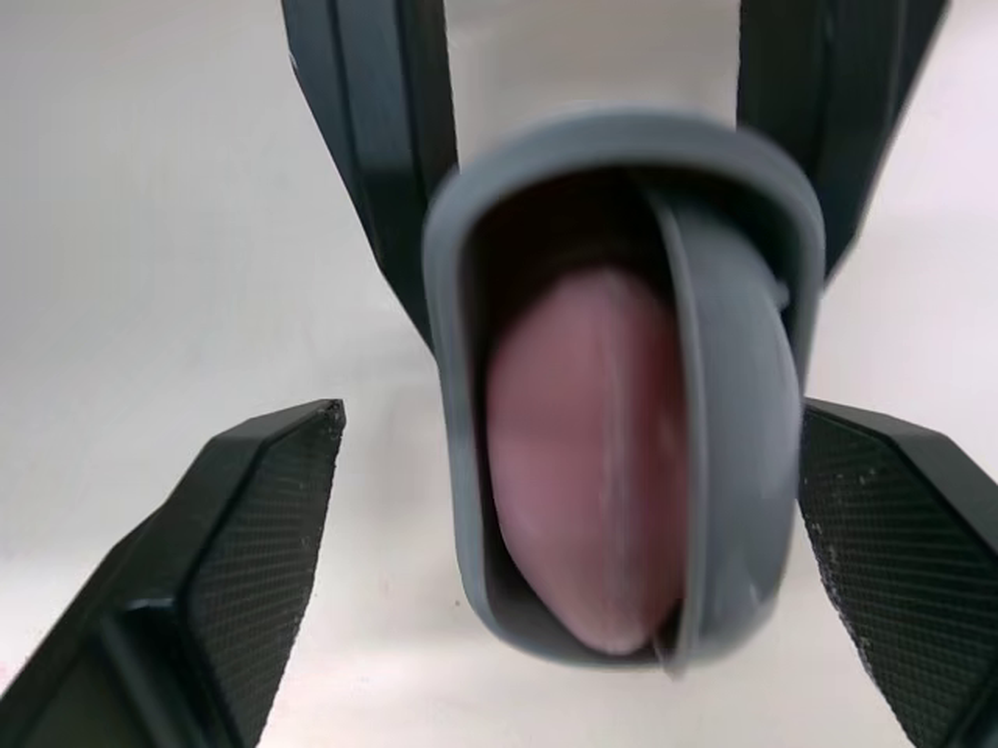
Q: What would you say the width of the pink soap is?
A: Around 22 millimetres across.
